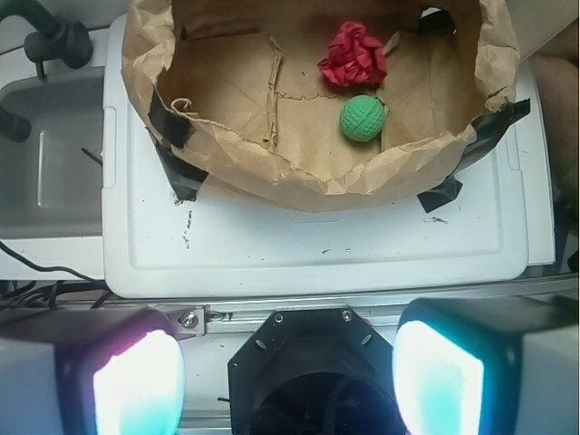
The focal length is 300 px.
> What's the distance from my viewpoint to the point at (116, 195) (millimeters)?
Depth: 290 millimeters.
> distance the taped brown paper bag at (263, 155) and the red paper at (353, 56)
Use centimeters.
My estimate is 16.2 centimeters.
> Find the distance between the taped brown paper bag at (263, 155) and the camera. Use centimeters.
It's 15.9 centimeters away.
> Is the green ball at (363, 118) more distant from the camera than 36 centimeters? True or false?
False.
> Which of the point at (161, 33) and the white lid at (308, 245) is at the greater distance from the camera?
The white lid at (308, 245) is more distant.
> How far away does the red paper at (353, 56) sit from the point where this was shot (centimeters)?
Estimated at 25.4 centimeters.
